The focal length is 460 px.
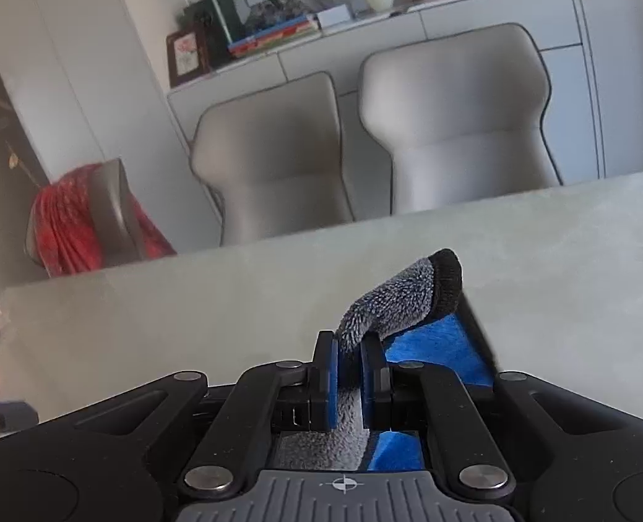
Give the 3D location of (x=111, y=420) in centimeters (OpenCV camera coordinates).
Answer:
(-3.9, 3.0, 7.6)

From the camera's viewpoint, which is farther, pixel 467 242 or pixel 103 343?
pixel 103 343

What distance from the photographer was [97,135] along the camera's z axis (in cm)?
156.6

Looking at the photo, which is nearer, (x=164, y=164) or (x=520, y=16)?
(x=520, y=16)

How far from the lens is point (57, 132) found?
1604mm

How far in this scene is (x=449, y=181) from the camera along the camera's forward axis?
1.10 m

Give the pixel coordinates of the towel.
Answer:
(401,289)

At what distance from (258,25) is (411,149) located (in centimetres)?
86.8

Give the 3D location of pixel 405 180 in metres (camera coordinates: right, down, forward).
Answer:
(0.207, -0.198, 1.127)

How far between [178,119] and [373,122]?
2.380 ft

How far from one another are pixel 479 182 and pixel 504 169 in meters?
0.07

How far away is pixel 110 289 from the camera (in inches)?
30.35

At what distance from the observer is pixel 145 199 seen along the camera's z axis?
1.69 m

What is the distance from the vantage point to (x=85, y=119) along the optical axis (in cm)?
153.7

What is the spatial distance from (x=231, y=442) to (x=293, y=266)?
543 millimetres

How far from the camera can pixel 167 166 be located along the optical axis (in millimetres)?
1576

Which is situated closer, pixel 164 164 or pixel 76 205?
pixel 76 205

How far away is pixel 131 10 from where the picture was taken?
1258 millimetres
